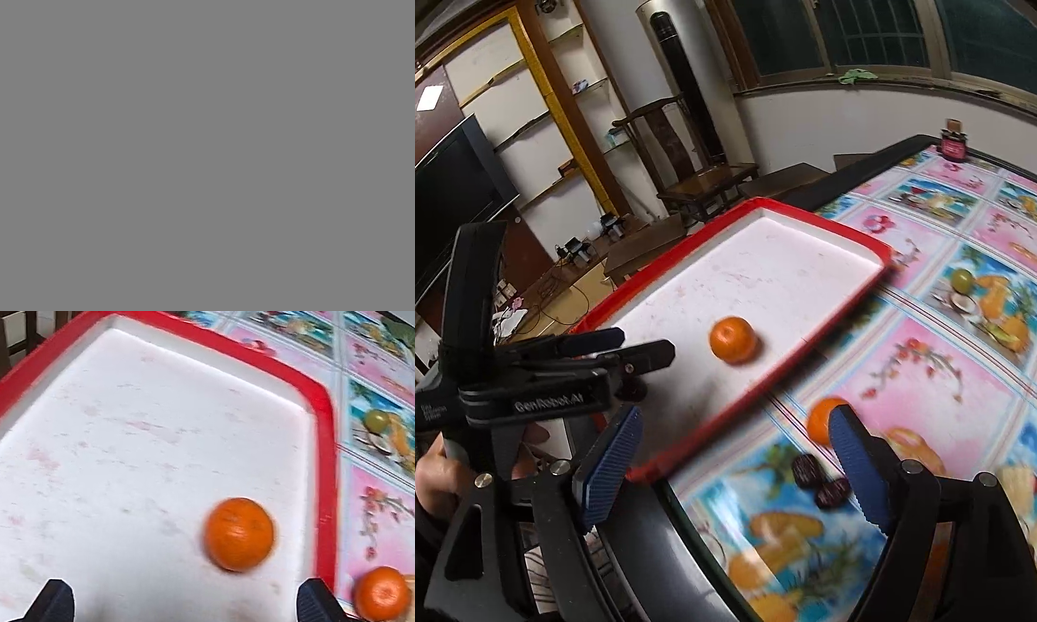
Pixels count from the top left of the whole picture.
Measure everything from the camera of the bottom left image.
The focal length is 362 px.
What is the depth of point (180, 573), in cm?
17.7
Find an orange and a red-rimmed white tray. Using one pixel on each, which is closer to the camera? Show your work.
Orange: pixel (239, 534), depth: about 16.7 cm
Red-rimmed white tray: pixel (326, 433), depth: about 25.9 cm
Depths: 16.7 < 25.9
Closer to the camera: orange
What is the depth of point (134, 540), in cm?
18.2
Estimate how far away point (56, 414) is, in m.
0.22
